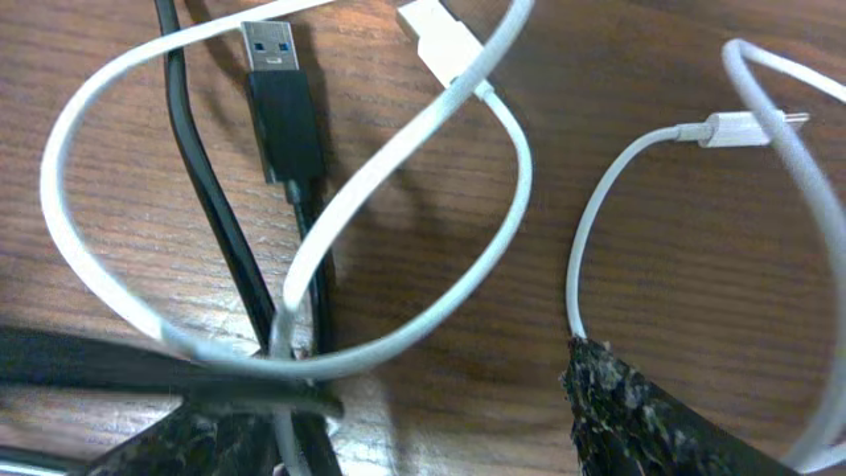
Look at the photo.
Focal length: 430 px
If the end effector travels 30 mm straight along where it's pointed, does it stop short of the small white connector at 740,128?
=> Yes.
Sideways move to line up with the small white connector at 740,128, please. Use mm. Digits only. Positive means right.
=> +90
